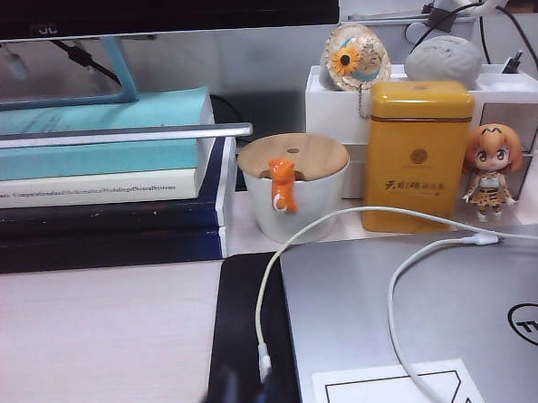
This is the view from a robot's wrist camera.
Horizontal alignment with the silver laptop at (430, 317) requires moving which way, left or right? Right.
In the direction the gripper is pointing, how far off is the silver laptop at (430, 317)? Around 15.0 centimetres.
